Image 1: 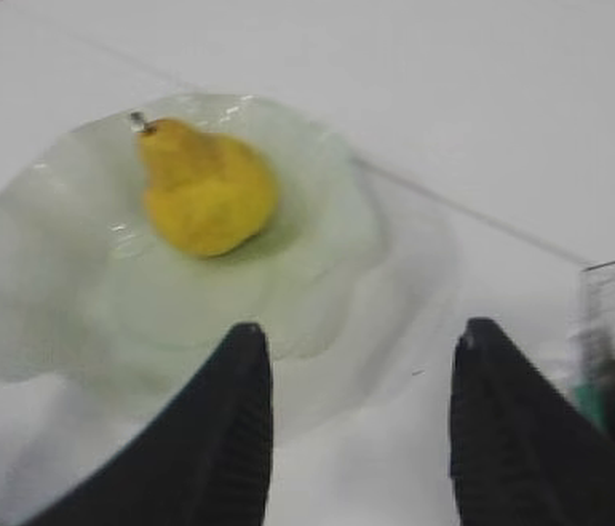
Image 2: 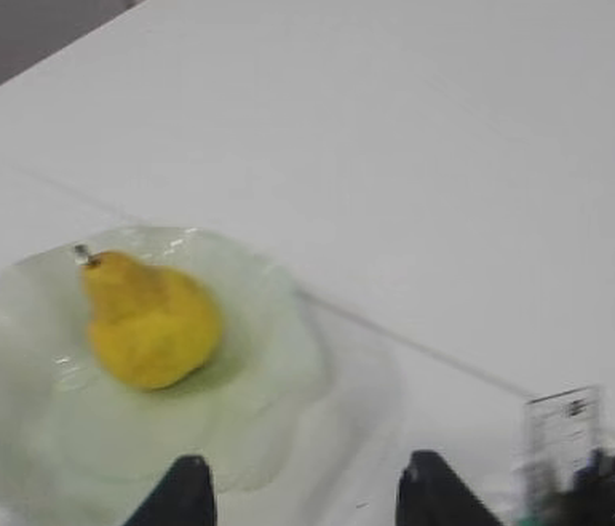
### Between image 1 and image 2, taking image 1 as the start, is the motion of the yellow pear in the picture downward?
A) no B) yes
B

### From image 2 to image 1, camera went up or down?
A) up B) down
B

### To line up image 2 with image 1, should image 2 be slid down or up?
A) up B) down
A

